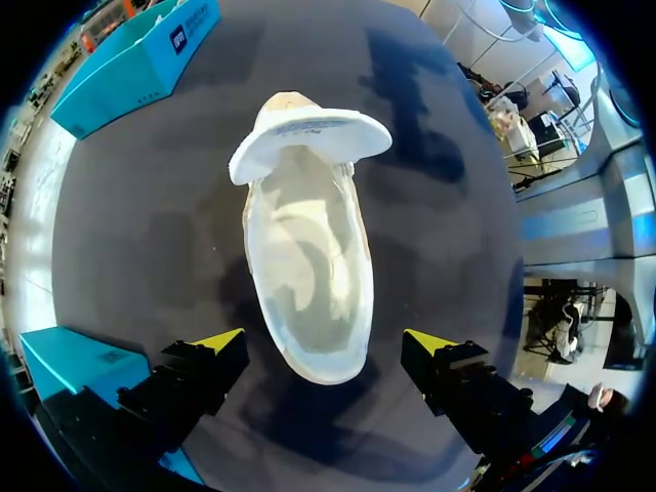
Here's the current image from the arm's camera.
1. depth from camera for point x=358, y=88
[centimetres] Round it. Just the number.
27
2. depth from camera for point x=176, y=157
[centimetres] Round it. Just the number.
22
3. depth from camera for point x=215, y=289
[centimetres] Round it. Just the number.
22
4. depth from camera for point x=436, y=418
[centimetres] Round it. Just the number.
24
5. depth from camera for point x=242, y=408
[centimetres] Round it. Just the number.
21
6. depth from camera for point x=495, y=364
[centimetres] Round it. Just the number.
26
